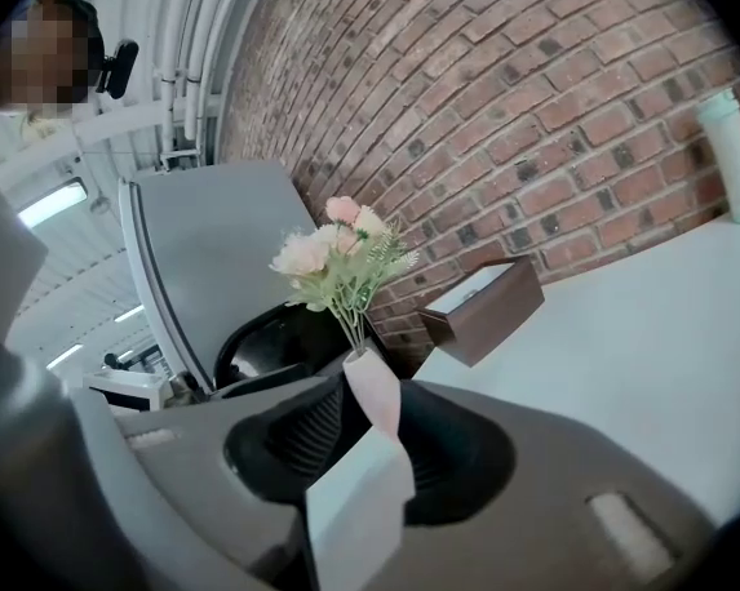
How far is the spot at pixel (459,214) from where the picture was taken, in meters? ~0.413 meters
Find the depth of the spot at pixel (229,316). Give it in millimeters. ~418 millimeters
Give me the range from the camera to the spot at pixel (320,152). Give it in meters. ~0.576 meters
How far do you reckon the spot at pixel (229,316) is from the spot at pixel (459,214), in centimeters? ~60.5 centimeters
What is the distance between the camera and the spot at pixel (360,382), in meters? ~0.216 meters
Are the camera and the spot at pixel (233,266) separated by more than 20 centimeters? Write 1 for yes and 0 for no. 1
